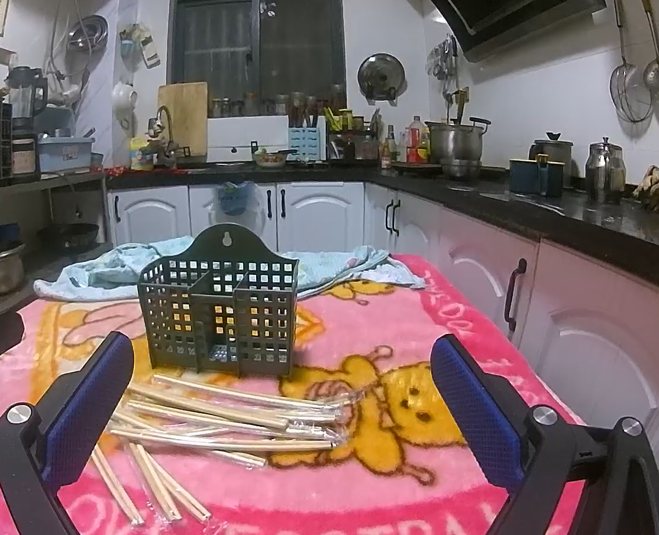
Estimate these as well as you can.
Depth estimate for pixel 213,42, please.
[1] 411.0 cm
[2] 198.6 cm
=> 2
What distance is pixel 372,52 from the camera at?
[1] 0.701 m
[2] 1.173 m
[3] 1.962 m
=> 3
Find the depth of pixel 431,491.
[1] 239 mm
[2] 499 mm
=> 1
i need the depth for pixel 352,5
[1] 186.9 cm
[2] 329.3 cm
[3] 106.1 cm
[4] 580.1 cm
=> 1
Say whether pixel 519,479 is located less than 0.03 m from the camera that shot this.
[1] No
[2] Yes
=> 1
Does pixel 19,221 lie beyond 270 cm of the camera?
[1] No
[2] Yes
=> 1
